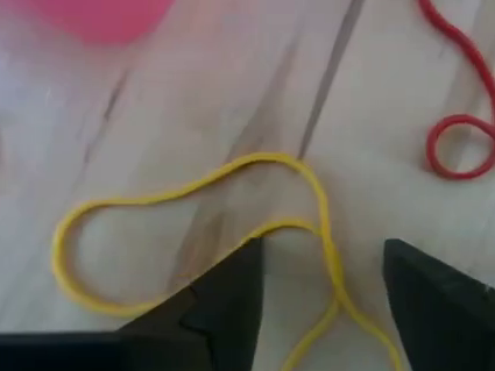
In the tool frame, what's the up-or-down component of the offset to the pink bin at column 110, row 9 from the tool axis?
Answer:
2.6in up
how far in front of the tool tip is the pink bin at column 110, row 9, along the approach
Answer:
Approx. 0.5in
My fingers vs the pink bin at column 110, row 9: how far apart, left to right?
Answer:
2.3in to the left
